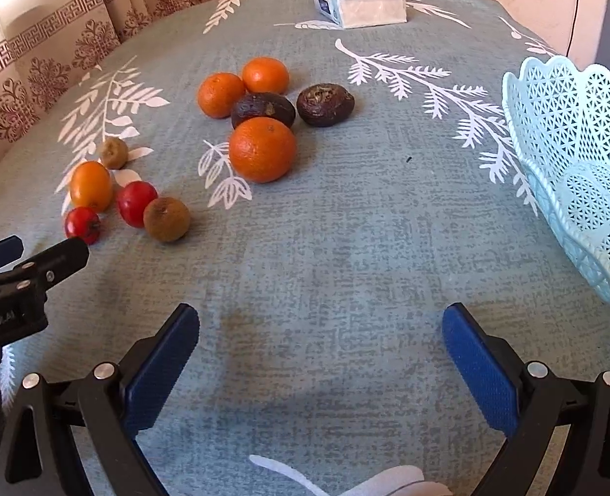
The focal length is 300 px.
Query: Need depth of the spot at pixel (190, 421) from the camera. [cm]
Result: 10.5 centimetres
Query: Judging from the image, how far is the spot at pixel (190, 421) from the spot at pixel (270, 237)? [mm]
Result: 96 millimetres
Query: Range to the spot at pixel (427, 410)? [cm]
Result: 9.6 centimetres
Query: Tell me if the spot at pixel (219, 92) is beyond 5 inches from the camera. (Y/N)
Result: Y
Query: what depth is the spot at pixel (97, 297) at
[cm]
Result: 14.5 centimetres
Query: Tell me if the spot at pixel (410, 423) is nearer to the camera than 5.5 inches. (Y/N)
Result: Y
